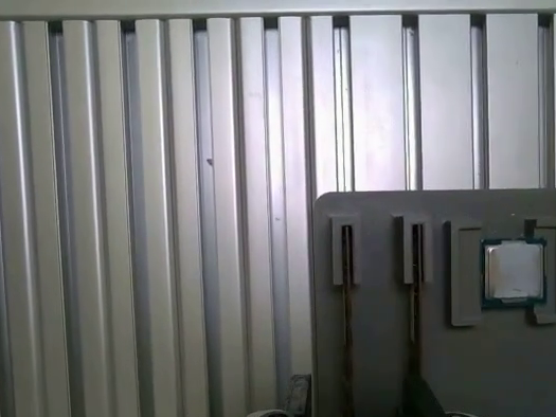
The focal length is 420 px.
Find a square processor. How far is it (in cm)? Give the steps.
Location: (515, 283)
Opposite edges: (514, 239), (514, 306)
Size in pixels = 306 - 239 = 67 px
Physical size ~ 3.6 cm
Distance from the camera = focal length * physical size / size in pixels = 420 * 3.6 / 67 = 22.6 cm
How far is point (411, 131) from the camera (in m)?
0.237
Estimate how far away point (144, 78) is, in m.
0.231
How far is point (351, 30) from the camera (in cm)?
23.3
